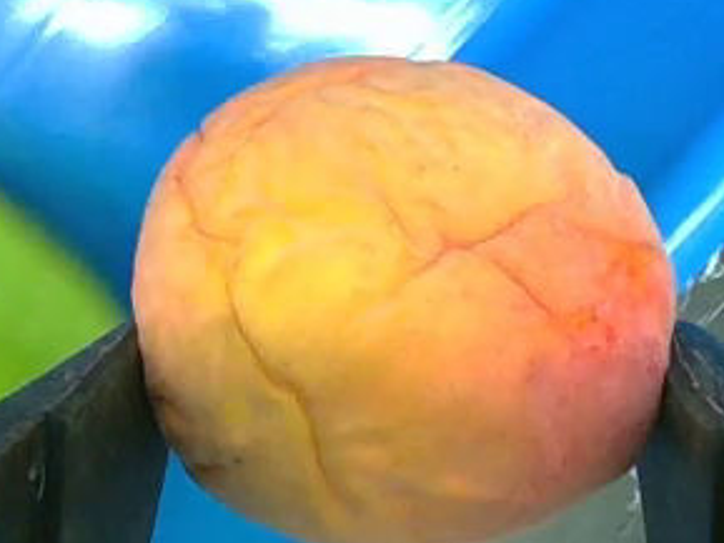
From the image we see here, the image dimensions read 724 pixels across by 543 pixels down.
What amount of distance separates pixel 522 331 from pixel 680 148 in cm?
9.8

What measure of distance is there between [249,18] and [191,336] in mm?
186

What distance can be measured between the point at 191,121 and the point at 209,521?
11.0 centimetres

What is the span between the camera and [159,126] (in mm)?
293

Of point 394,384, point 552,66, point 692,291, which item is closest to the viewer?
point 394,384

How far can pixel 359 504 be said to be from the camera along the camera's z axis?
4.64 inches

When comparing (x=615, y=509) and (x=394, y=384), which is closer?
(x=394, y=384)

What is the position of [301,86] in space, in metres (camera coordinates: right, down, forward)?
(-0.007, -0.022, 0.130)

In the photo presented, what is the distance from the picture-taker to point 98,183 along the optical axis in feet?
0.965

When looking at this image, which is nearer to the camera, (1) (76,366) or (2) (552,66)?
(1) (76,366)

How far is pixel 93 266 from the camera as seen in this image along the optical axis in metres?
0.298

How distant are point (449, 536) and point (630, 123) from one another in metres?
0.123

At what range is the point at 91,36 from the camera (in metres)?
0.286

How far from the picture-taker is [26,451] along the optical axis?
0.100 meters

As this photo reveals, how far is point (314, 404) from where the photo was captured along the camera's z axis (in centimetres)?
11.4

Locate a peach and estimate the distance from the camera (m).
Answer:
[407, 291], 0.113 m

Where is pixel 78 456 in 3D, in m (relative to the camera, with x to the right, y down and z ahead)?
(-0.028, 0.018, 0.112)

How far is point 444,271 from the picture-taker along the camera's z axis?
11.4 centimetres
